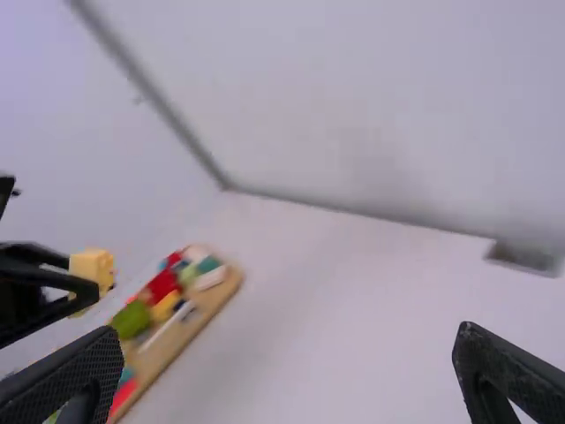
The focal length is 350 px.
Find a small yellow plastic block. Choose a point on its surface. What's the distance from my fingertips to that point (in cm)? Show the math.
Where the fingertips would meet: pixel (286, 343), depth ≈ 9.5 cm
Small yellow plastic block: pixel (161, 311), depth ≈ 61.7 cm
Forward = object depth - fingertip depth = 61.7 - 9.5 = 52.2 cm
Right of the fingertips ≈ -21.8 cm
Down from the fingertips ≈ 13.5 cm
Total distance = sqrt(forward^2 + right^2 + down^2) = sqrt(52.2^2 + (-21.8)^2 + 13.5^2) = 58.2 cm
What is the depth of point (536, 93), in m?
0.266
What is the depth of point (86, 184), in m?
0.772
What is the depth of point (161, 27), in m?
0.563
